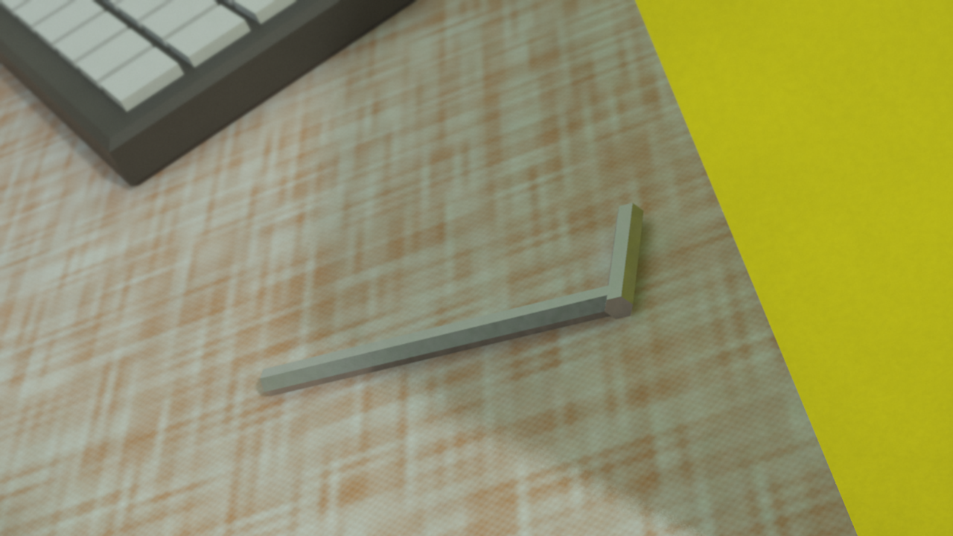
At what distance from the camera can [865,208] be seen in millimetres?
211

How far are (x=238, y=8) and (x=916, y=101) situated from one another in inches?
11.19

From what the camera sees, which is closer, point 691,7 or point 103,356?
point 691,7

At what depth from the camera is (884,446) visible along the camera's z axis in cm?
23.0

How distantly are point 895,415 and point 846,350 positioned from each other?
0.012m

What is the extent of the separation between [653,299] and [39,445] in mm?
127

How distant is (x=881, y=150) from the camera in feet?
0.677

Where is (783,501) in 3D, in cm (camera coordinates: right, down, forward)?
(4.5, 3.4, 27.8)

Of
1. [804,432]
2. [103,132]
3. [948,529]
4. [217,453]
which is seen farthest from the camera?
[103,132]

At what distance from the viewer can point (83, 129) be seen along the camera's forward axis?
45.3 cm

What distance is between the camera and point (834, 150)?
206mm

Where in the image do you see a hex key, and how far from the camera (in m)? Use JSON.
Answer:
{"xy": [479, 327], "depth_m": 0.336}

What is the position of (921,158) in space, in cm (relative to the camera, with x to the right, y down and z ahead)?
(4.8, -1.2, 20.7)

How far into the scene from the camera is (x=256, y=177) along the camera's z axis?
423mm

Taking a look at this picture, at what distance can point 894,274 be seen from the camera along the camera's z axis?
216 mm

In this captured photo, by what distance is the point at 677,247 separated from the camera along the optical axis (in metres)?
0.338

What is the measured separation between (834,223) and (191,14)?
0.926ft

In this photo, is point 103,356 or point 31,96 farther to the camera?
point 31,96
